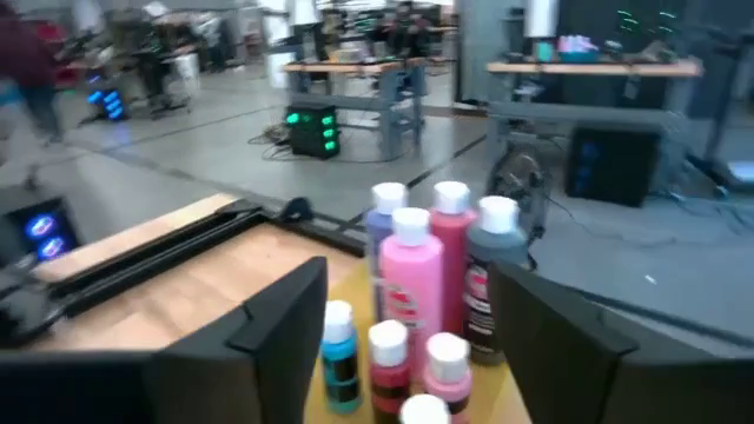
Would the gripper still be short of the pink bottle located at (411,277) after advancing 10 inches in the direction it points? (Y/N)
N.

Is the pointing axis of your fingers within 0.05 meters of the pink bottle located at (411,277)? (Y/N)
N.

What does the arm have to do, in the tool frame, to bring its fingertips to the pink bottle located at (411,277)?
0.7 inches to the right, 4.0 inches down, 6.7 inches forward.

